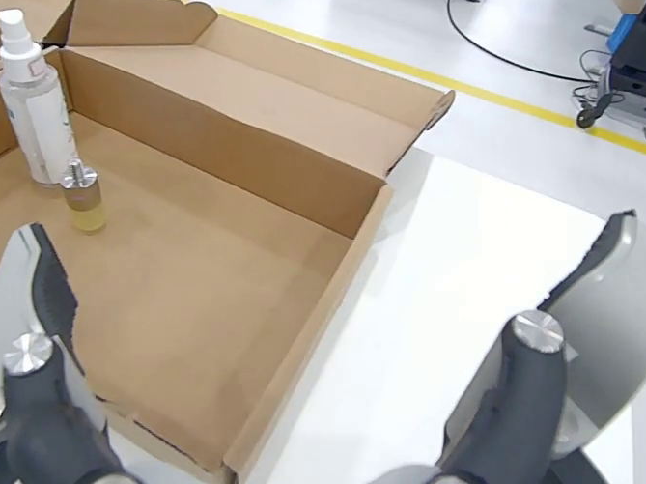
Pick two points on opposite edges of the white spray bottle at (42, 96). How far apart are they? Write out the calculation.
Physical span ≈ 4.1 cm
Edges: (6, 108), (62, 90)
Apparent span = √((62 − 6)² + (108 − 90)²) = 59 px
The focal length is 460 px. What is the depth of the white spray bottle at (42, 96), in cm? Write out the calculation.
Distance = focal length × physical span ÷ apparent span = 460 × 4.1 ÷ 59 = 32.0 cm
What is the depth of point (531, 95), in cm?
197.9
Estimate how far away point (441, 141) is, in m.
1.629
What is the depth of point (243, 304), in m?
0.327
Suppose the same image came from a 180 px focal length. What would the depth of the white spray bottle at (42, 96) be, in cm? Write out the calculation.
Distance = focal length × physical span ÷ apparent span = 180 × 4.1 ÷ 59 = 12.5 cm
